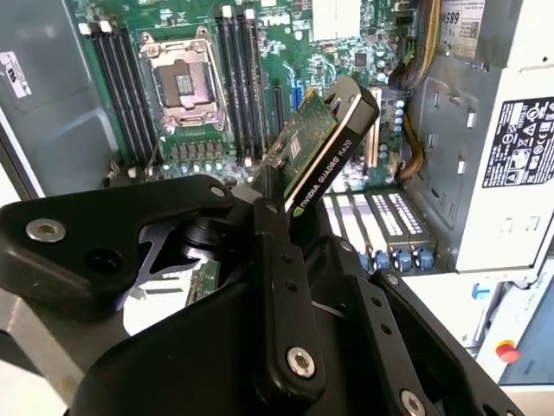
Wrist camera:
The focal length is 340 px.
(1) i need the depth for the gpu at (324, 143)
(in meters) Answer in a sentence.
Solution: The gpu at (324, 143) sits 0.127 meters from the camera.
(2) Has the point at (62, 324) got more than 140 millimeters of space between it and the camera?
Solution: Nope
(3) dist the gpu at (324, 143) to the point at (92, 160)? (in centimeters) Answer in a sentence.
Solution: In the real scene, the gpu at (324, 143) and the point at (92, 160) are separated by 30.0 centimeters, point to point.
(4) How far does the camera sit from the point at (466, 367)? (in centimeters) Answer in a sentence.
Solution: The distance from the camera to the point at (466, 367) is 8.3 centimeters.
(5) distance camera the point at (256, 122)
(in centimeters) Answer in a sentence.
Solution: The distance from the camera to the point at (256, 122) is 37.5 centimeters.
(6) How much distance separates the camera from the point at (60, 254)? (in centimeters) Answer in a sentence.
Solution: Measured from the camera, the point at (60, 254) is 6.3 centimeters away.
